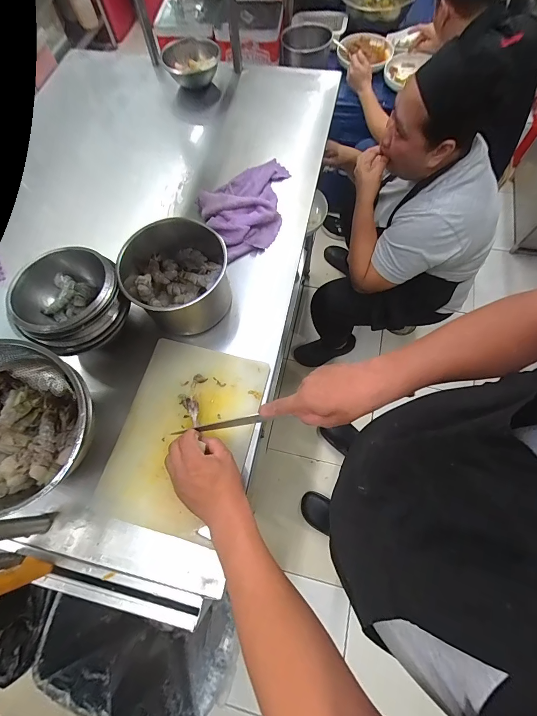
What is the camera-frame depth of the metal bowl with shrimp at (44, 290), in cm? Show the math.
Edge pixels: (7, 290), (118, 290)
True size parallel to the image plane ≈ 17.1 cm
Apparent size = 118 − 7 = 111 px
Focal length ≈ 320 px
Distance from the camera = focal length × true size ÷ apparent size = 320 × 17.1 ÷ 111 = 49.3 cm
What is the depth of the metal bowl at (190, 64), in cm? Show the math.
Edge pixels: (161, 58), (220, 58)
True size parallel to the image plane ≈ 14.8 cm
Apparent size = 220 − 161 = 59 px
Distance from the camera = focal length × true size ÷ apparent size = 320 × 14.8 ÷ 59 = 80.3 cm
